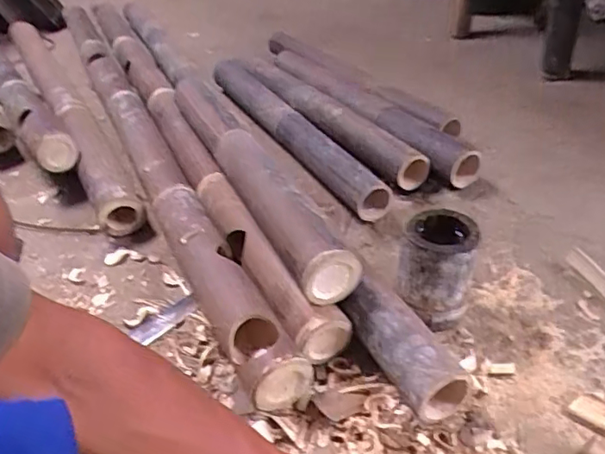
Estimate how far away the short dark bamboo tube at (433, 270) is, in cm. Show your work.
Edge pixels: (451, 209), (427, 325)
Actual size ≈ 16.0 cm
Size in pixels = √((451 - 427)² + (325 - 209)²) = 118 px
Focal length ≈ 560 px
Distance = focal length × actual size / size in pixels = 560 × 16.0 / 118 = 75.9 cm
